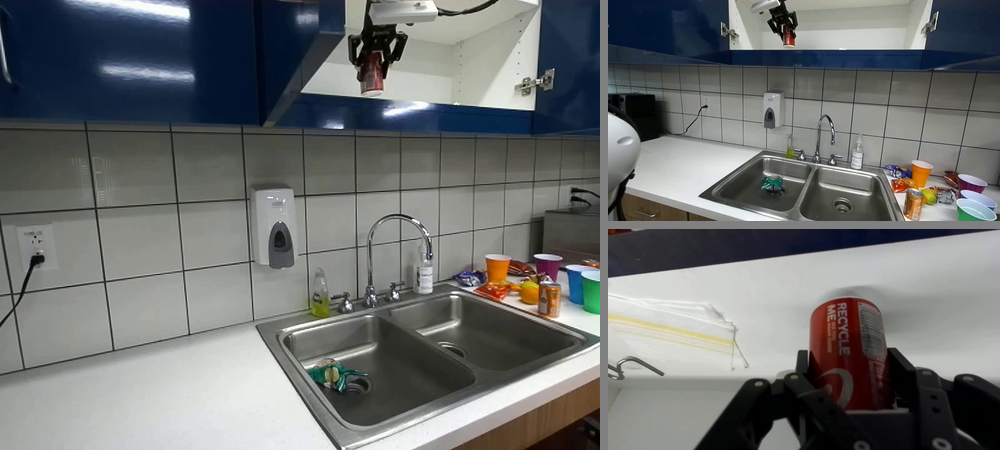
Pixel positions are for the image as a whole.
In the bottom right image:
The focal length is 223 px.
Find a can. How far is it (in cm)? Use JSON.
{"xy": [847, 330], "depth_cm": 14.4}
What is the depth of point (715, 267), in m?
0.180
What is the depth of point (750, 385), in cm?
11.5
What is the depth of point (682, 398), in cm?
49.0
